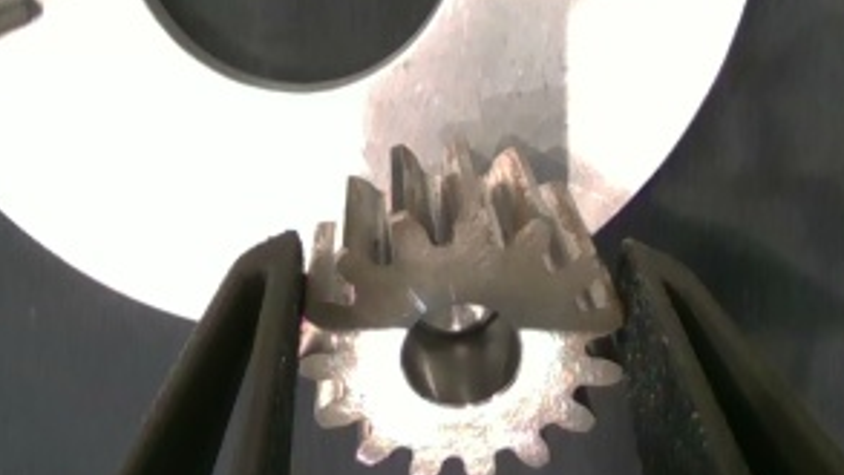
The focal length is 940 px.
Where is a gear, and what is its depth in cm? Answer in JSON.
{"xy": [459, 309], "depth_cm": 11.9}
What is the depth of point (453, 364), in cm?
12.3
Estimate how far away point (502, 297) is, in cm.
11.6
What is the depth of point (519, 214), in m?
0.124
